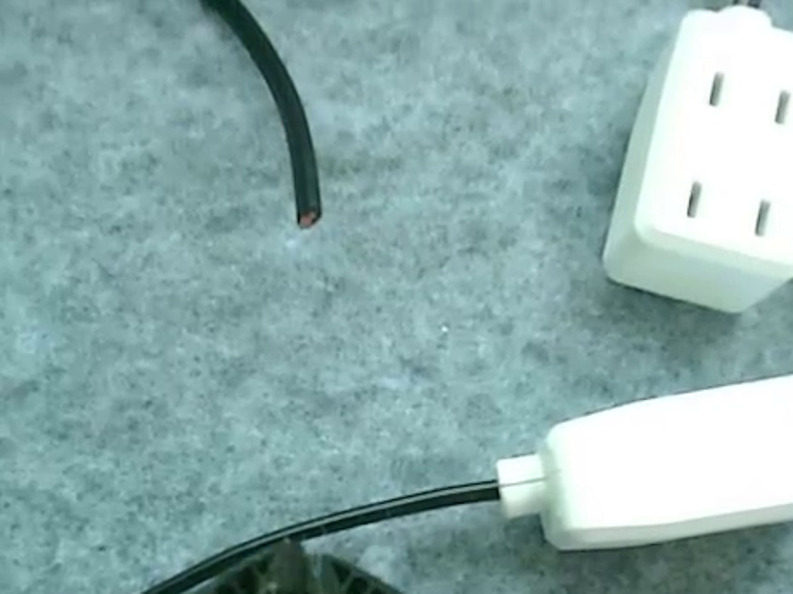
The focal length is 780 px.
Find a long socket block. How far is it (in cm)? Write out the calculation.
Position in the image: (717, 454)
Opposite edges: (684, 393), (707, 533)
Span in the image = √((707 - 684)² + (533 - 393)²) = 142 px
Real span ≈ 2.2 cm
Distance from the camera = focal length × real span / span in the image = 780 × 2.2 / 142 = 12.1 cm
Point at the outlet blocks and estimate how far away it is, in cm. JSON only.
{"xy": [717, 161], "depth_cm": 13.4}
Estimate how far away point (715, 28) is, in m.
0.139
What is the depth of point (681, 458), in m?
0.121
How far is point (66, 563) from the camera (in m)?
0.142
